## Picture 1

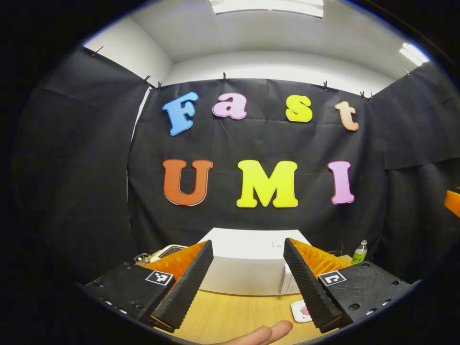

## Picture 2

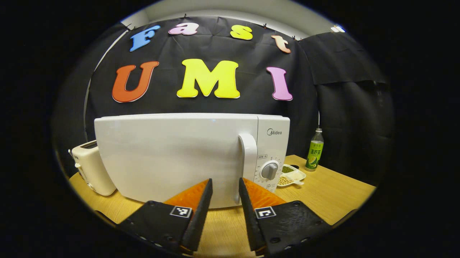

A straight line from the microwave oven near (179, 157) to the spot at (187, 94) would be nineteen inches long.
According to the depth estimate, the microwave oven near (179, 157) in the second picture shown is six inches from the camera.
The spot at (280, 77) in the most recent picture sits twenty-six inches from the camera.
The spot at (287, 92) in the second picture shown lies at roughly twenty-six inches from the camera.
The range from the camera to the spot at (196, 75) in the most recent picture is twenty-two inches.
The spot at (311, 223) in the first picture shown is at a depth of twenty-eight inches.
